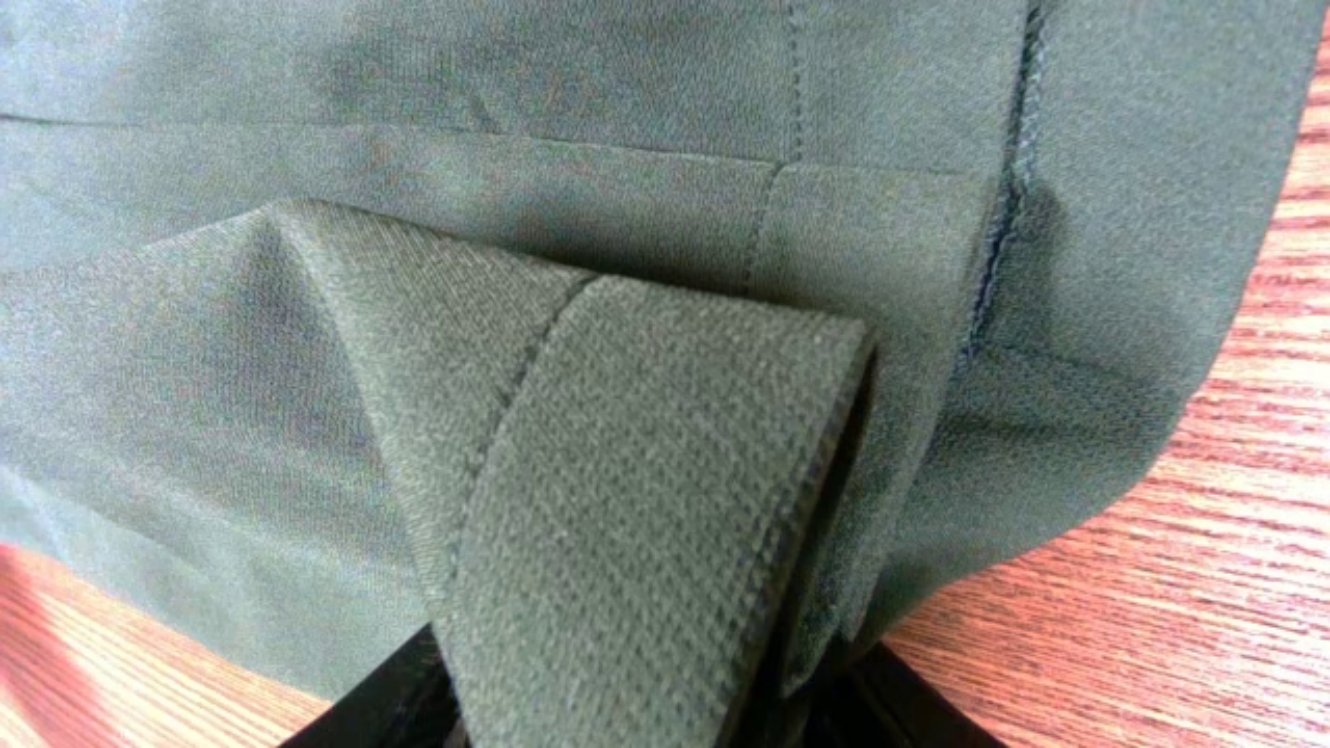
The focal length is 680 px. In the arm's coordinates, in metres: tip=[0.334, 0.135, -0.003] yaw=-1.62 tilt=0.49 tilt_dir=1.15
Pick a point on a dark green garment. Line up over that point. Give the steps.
Dark green garment: pixel (1013, 242)
Spot straight below the gripper: (677, 596)
Gap right in the image ≈ 0.038 m
Gap up in the image ≈ 0.053 m
Image right, in the arm's axes = (cos(yaw), sin(yaw)) = (cos(-1.62), sin(-1.62)) = (-0.049, -0.999)
Image up, in the arm's axes = (-sin(yaw), cos(yaw)) = (0.999, -0.049)
Move = gap right * image right + gap up * image up = 0.038 * (-0.049, -0.999) + 0.053 * (0.999, -0.049) = (0.051, -0.041) m
Target = tip + move = (0.334, 0.135) + (0.051, -0.041) = (0.385, 0.094) m
Distance to move = sqrt(0.051^2 + (-0.041)^2) = 0.065 m
Already lined up (within 0.02 m)? 0.065 >= 0.02, so no
